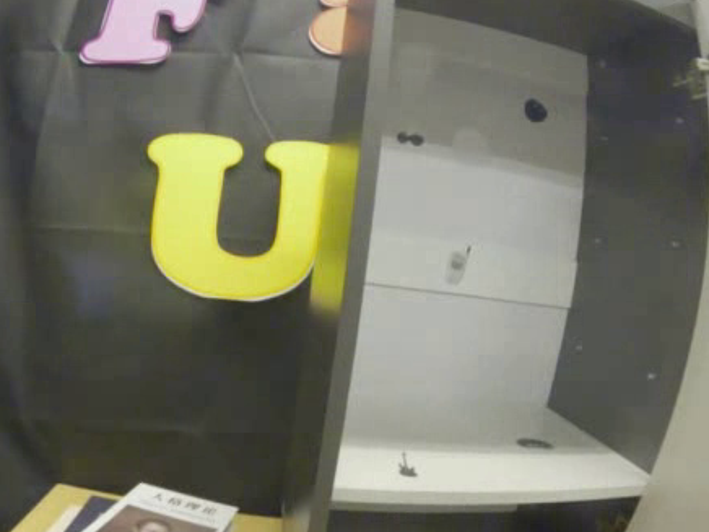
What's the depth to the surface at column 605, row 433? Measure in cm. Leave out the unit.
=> 25.9
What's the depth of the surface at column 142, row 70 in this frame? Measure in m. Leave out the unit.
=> 0.411
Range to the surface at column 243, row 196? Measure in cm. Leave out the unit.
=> 41.5
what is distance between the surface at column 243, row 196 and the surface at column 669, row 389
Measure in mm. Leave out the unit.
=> 342
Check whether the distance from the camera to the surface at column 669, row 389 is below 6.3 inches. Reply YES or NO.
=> NO
